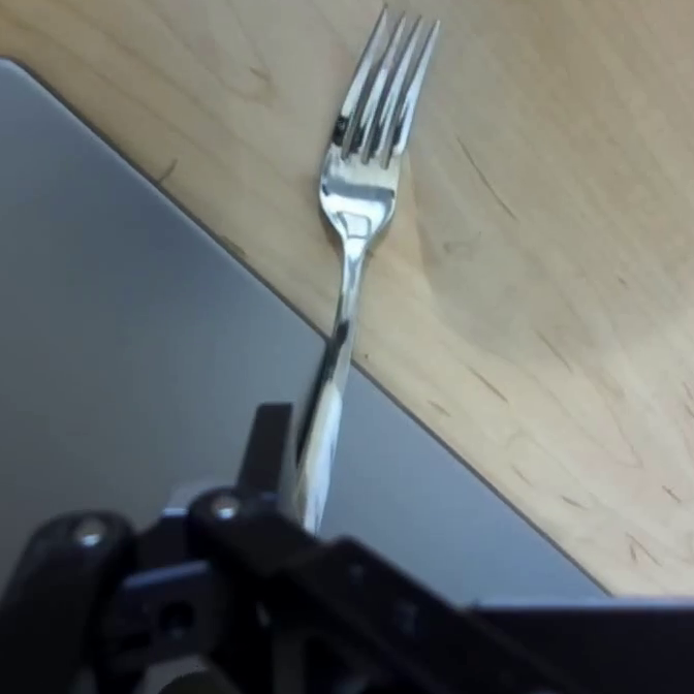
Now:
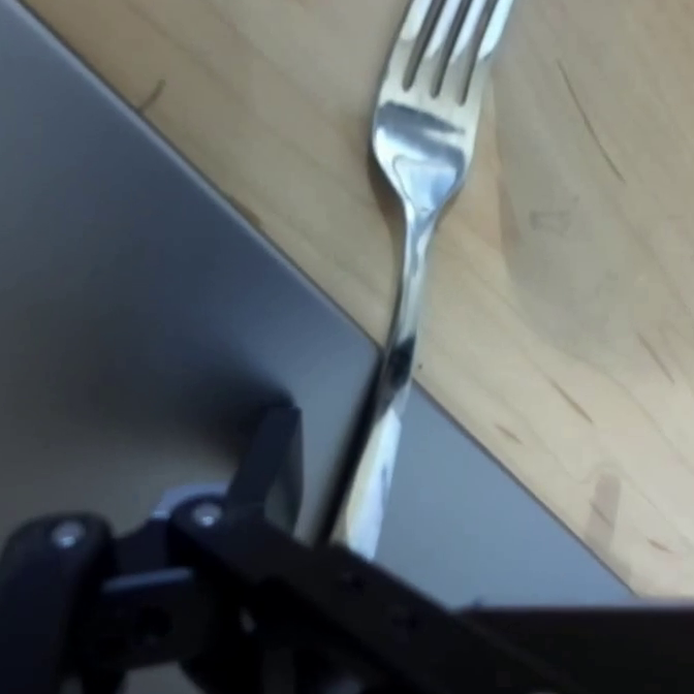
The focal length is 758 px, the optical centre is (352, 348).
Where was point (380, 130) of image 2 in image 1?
[324, 186]
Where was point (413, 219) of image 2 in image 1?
[350, 248]
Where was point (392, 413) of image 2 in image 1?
[335, 390]
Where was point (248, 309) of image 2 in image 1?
[232, 314]
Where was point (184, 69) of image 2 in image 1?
[188, 153]
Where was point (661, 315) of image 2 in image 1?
[556, 318]
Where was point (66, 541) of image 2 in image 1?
on the gripper
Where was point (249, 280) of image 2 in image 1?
[232, 295]
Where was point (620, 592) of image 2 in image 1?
[533, 534]
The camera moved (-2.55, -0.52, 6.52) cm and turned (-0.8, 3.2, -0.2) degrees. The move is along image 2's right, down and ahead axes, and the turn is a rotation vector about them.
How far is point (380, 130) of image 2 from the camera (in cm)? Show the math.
Match in image 1: (324, 186)
Lens distortion: small
With the camera's turn undone = (324, 186) rotated by (0.8, -3.2, 0.2) degrees = (282, 174)
Disparity in x = 282 − 380 = -98 px
Pixels from centre = 282 − 352 = -70 px
Depth = (focal length × move right − pixels from centre × move ahead) ÷ disparity = (758 × (-2.55) − (-70) × 6.52) ÷ (-98) = (-1932.9 − (-456.4)) ÷ (-98) = -1476.5 ÷ (-98) = 15.1 cm
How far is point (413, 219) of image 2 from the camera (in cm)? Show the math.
Match in image 1: (350, 248)
Lens distortion: small
With the camera's turn undone = (350, 248) rotated by (0.8, -3.2, 0.2) degrees = (308, 237)
Disparity in x = 308 − 413 = -105 px
Pixels from centre = 308 − 352 = -44 px
Depth = (focal length × move right − pixels from centre × move ahead) ÷ disparity = (758 × (-2.55) − (-44) × 6.52) ÷ (-105) = (-1932.9 − (-286.88)) ÷ (-105) = -1646.02 ÷ (-105) = 15.7 cm
